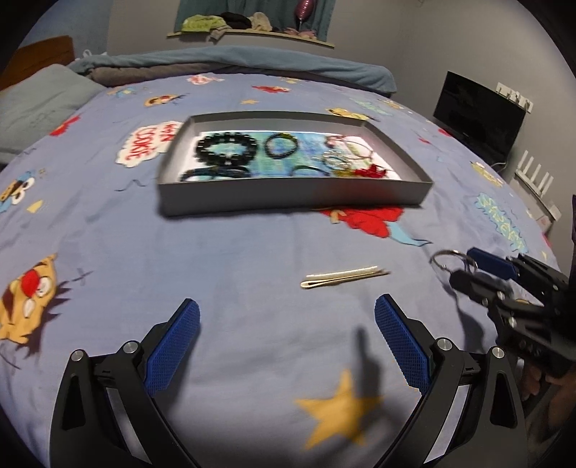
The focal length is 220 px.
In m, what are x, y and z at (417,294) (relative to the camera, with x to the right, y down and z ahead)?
(0.101, 0.044, 0.148)

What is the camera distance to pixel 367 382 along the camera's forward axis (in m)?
0.104

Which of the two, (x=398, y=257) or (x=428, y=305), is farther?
(x=398, y=257)

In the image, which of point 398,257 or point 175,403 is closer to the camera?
point 175,403

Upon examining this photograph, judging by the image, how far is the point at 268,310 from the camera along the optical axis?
0.132 metres

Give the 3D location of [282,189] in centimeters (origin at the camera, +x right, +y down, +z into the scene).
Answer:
(-0.5, -4.1, 18.4)

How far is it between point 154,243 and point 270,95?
546mm

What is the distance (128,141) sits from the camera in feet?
0.842

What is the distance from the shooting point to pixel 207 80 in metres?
0.636

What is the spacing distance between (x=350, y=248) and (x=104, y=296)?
193mm

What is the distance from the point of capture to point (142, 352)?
6.2cm

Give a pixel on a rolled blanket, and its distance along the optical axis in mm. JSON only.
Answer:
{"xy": [235, 55], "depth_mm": 760}

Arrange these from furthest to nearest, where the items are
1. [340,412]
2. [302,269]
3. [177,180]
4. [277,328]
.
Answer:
[177,180]
[302,269]
[277,328]
[340,412]

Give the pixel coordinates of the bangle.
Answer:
(445, 257)

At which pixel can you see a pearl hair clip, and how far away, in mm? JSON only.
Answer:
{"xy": [344, 279], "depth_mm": 154}

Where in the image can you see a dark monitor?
(479,121)

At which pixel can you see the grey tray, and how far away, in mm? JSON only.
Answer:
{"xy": [288, 196], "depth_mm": 191}

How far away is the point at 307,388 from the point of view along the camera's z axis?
10.0 cm

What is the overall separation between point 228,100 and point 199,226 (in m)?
0.432

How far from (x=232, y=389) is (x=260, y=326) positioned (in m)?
0.042

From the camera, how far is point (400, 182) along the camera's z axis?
20.5 centimetres

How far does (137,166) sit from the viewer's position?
0.216 meters
